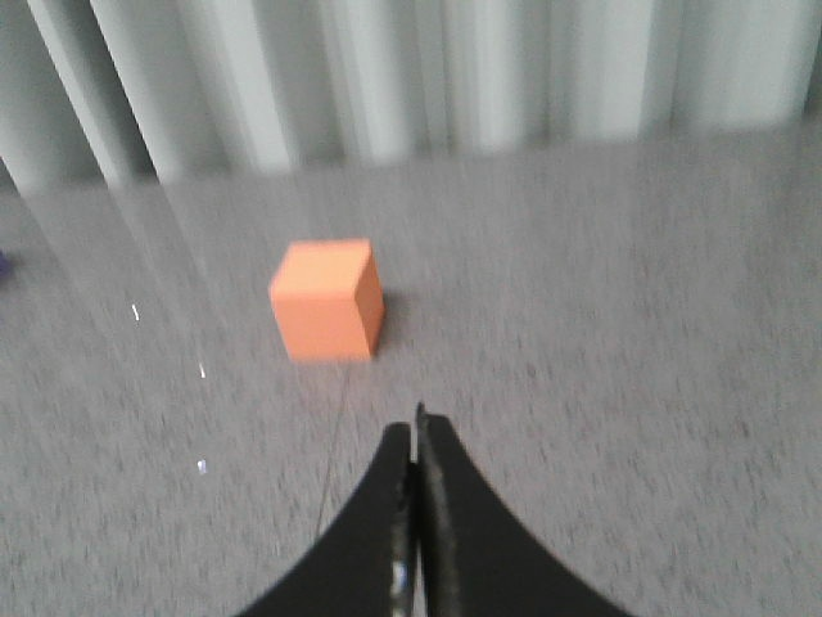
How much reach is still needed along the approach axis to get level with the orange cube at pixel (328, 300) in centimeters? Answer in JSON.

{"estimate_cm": 28.9}

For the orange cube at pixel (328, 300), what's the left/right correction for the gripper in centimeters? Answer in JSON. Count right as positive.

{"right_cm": -5.7}

